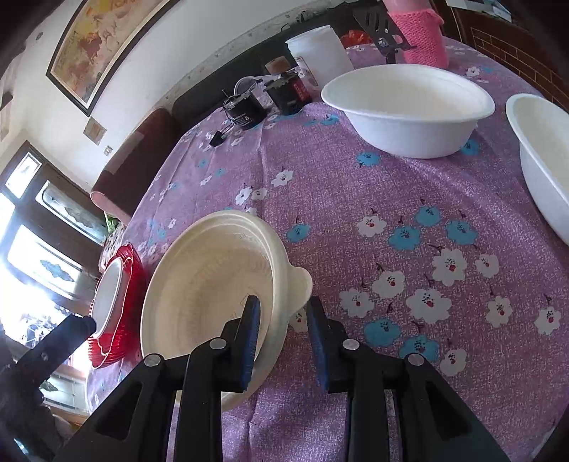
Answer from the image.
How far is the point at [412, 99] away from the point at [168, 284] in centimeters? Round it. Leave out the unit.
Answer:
30
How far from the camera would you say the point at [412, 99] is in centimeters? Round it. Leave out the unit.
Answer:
15
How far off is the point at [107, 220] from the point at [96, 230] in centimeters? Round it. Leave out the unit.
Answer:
67
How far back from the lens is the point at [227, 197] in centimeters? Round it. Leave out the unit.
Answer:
26
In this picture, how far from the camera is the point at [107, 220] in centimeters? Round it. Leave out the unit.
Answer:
207
